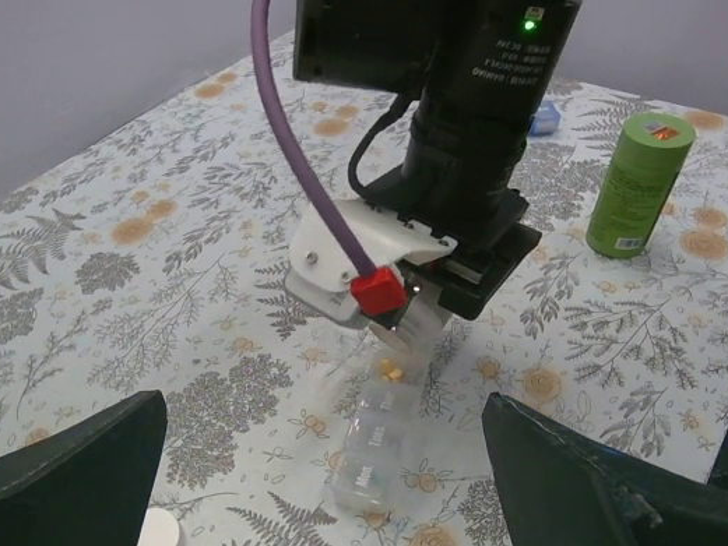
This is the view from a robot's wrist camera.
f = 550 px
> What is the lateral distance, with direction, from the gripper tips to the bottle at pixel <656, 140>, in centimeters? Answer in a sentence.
To be in line with the bottle at pixel <656, 140>, the fingertips should slide 23.7 centimeters to the right.
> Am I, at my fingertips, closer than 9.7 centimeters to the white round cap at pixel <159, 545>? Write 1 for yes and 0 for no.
0
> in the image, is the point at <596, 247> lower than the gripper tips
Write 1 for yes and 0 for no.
0.
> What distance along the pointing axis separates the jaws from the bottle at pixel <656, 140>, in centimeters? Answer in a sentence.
Along the tool axis, the bottle at pixel <656, 140> sits beyond the tool tip by 28.4 centimeters.
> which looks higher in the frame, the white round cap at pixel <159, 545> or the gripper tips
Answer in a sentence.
In the frame, the gripper tips appear higher than the white round cap at pixel <159, 545>.
